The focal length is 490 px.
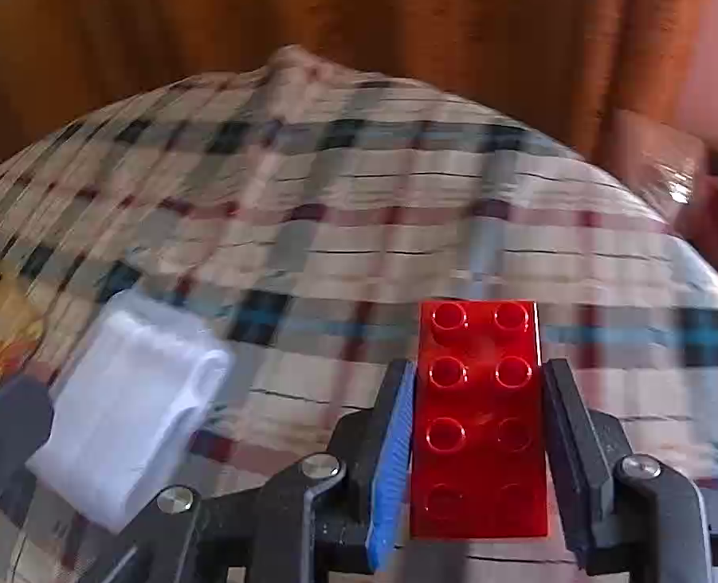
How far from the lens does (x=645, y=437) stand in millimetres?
121

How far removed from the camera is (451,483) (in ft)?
0.345

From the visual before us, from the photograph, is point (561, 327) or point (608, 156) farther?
point (608, 156)

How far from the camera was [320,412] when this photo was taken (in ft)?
0.519

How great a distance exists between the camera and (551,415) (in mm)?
94

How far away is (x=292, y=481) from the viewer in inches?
3.12

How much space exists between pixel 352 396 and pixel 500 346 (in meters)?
0.061

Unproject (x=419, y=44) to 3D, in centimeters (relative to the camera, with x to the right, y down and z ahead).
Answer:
(5.4, -25.7, 46.3)

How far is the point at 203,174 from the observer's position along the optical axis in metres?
0.253

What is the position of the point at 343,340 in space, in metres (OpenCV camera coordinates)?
(-0.006, 0.017, 0.174)

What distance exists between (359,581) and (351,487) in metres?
0.065

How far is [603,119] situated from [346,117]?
32.3cm

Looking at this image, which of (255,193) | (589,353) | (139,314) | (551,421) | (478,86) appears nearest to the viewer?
(551,421)

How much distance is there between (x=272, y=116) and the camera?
0.830ft

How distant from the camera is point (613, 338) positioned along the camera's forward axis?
14.4 centimetres

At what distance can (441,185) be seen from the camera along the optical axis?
0.206m

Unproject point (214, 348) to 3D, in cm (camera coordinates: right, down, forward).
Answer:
(-5.1, 2.0, 16.6)

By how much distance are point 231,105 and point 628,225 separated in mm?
239

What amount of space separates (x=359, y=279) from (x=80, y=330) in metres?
0.134

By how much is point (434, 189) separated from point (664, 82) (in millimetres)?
346

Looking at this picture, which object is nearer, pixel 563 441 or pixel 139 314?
pixel 563 441

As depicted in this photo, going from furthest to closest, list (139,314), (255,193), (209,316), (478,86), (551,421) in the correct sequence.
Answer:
(478,86) → (255,193) → (209,316) → (139,314) → (551,421)

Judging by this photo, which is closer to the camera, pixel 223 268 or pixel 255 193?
pixel 223 268
